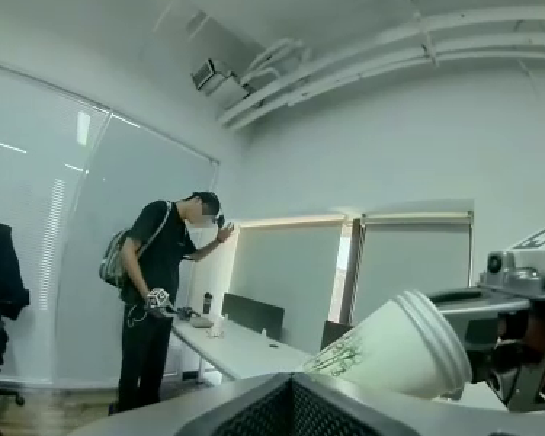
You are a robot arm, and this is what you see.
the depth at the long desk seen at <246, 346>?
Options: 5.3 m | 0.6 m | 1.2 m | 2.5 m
1.2 m

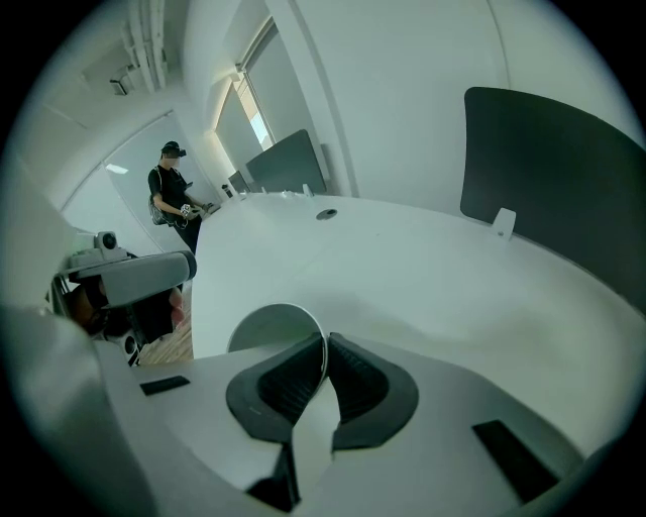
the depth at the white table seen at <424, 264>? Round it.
0.2 m.

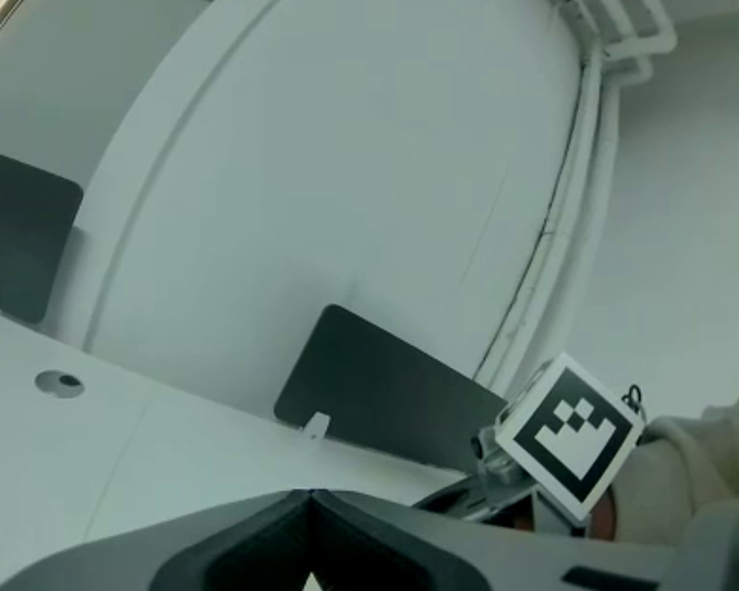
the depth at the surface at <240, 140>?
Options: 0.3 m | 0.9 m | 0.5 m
0.5 m

